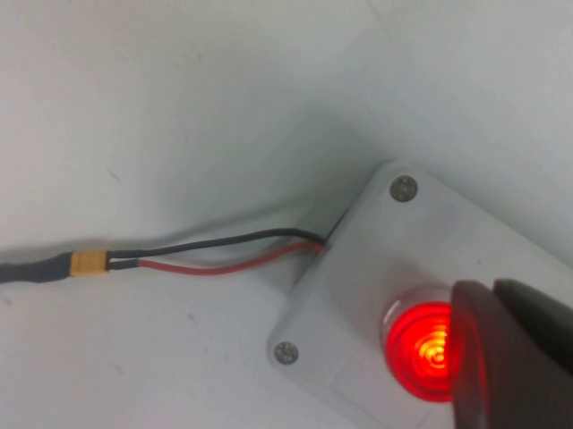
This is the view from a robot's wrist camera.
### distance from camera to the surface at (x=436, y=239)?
15.3 centimeters.

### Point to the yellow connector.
(x=90, y=263)

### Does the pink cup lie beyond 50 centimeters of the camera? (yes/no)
I can't see the pink cup here.

